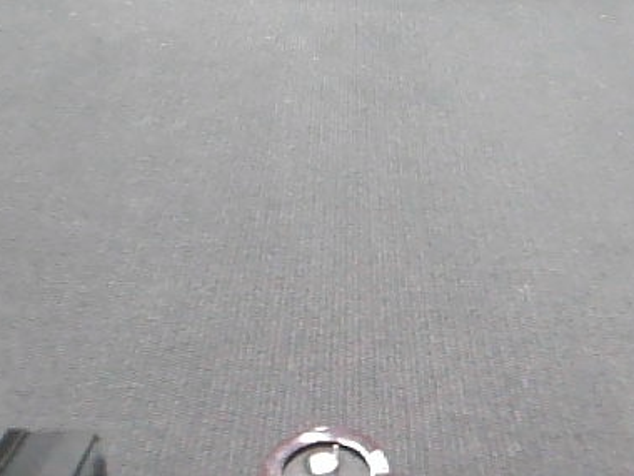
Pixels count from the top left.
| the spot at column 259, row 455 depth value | 24 centimetres. |
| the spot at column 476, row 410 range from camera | 25 centimetres. |
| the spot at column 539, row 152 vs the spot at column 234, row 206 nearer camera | The spot at column 234, row 206. |
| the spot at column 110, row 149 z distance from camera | 38 centimetres. |
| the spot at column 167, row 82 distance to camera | 44 centimetres. |
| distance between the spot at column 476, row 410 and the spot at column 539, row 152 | 19 centimetres. |
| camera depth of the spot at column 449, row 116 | 43 centimetres. |
